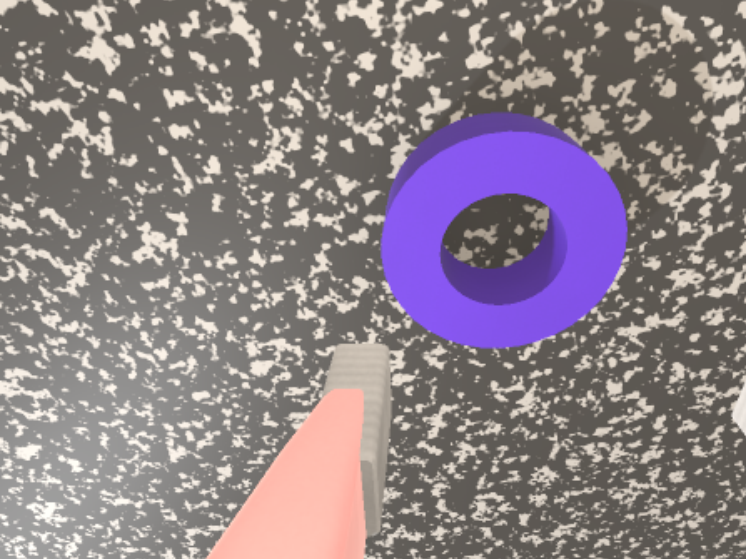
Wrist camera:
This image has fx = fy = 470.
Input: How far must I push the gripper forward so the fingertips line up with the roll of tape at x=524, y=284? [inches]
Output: Measured along the approach axis, the fingertips are short of the roll of tape at x=524, y=284 by 1.8 in.
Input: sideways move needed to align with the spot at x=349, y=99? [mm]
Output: Compared with the fingertips, the spot at x=349, y=99 sits off to the side by 46 mm to the left.
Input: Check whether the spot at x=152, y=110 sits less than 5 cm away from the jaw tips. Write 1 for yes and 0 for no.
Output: 0
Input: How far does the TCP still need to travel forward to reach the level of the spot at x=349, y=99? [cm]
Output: Moving straight along its axis, the tool tip reaches the level of the spot at x=349, y=99 after 5.5 cm.
